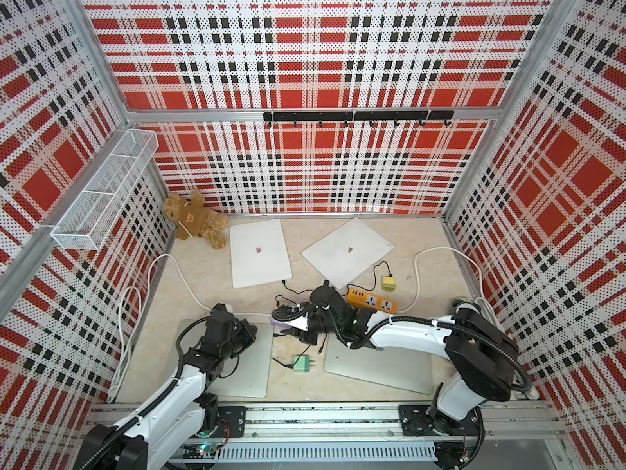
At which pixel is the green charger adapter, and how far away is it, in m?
(303, 362), 0.827 m
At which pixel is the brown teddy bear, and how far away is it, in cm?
(191, 217), 111.7 cm
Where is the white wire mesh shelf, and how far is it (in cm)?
(93, 210), 72.5 cm
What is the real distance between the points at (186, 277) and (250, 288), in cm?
24.6
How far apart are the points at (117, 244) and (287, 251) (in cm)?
56.1
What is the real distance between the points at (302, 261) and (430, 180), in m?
0.607
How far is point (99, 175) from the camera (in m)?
0.753
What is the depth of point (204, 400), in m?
0.654
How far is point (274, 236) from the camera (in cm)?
115.5
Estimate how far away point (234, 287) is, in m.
1.008
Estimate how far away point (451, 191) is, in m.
1.182
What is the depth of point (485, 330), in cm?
47.2
